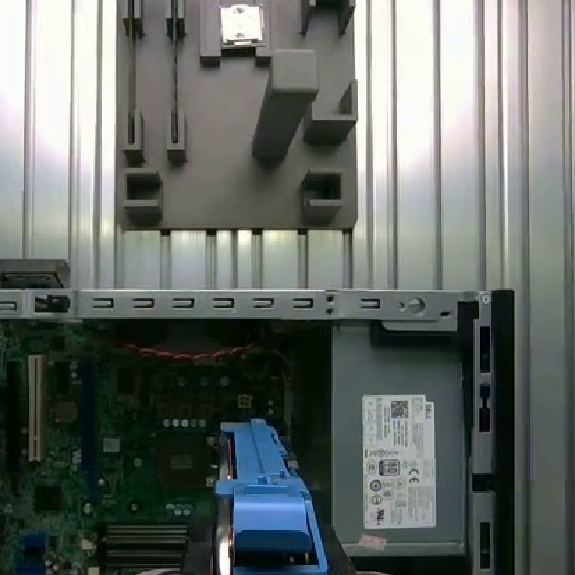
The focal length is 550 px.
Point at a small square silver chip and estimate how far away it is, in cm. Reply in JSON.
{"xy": [241, 18], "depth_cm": 46.1}
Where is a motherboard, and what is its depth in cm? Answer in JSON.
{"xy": [107, 421], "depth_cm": 45.5}
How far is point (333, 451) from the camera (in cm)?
32.0
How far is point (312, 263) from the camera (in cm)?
48.0
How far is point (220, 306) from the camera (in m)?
0.304
